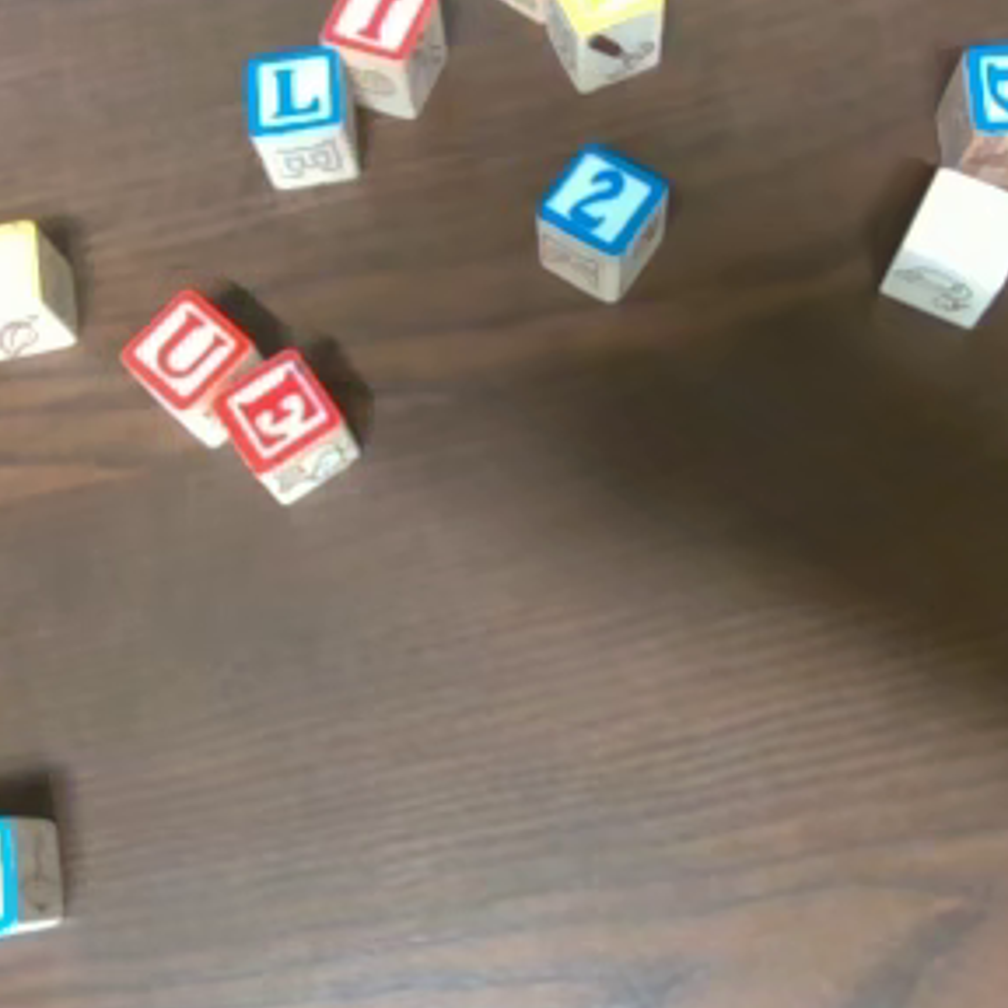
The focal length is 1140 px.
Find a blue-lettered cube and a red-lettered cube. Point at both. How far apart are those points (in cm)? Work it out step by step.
Blue-lettered cube: at (295, 78), depth ≈ 36.0 cm
Red-lettered cube: at (281, 418), depth ≈ 33.0 cm
Difference in the image plane ≈ 11.2 cm
Depth difference = 36.0 − 33.0 = 3.0 cm
Distance = √(difference in the image plane² + depth difference²) = √(11.2² + 3.0²) = 11.6 cm
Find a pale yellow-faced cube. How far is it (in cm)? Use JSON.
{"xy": [8, 278], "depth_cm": 35.1}
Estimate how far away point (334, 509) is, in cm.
35.4
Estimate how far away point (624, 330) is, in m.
0.360
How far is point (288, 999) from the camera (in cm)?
31.8
